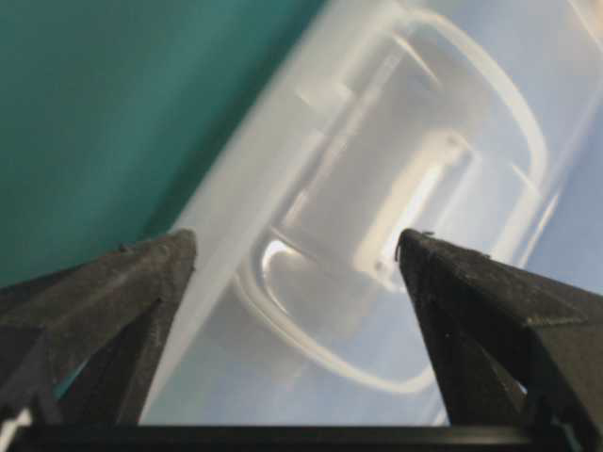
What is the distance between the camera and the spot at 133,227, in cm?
22.0 centimeters

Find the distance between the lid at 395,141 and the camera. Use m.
0.264 meters

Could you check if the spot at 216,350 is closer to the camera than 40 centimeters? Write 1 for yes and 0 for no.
1

